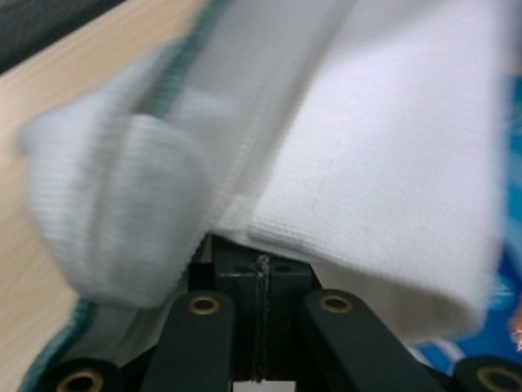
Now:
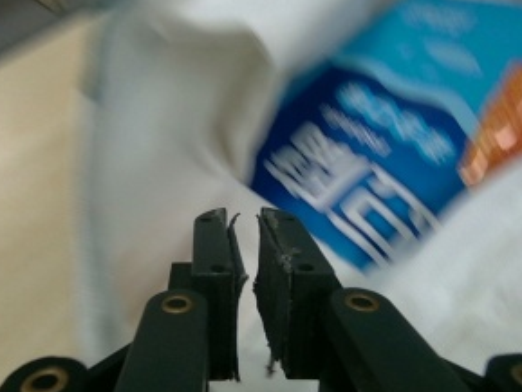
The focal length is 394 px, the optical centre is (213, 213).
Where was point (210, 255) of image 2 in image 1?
on the gripper
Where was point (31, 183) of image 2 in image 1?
[4, 255]
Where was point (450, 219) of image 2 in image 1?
hidden
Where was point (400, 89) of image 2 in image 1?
hidden
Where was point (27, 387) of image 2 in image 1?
on the gripper
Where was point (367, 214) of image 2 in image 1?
hidden
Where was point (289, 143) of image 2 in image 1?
hidden
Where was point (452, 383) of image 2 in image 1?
on the gripper
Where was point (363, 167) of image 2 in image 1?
hidden
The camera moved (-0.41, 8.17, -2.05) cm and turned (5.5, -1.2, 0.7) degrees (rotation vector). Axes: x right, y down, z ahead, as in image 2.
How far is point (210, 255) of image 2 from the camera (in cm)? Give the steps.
In image 1: it moves with the camera, so can't triangulate
Depth by eye ≈ 8.4 cm
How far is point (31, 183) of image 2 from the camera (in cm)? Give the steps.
In image 1: (4, 255)
Lens distortion: small
With the camera's turn undone = (4, 255) rotated by (-5.5, 1.2, -0.7) degrees = (12, 296)
Shift in y = 296 - 183 = 113 px
Pixels from centre = 296 - 213 = 83 px
Depth = (focal length × move down - pixels from centre × move ahead) / shift = (394 × 8.17 - 83 × (-2.05)) / 113 = (3218.98 - (-170.15)) / 113 = 3389.13 / 113 = 30.0 cm
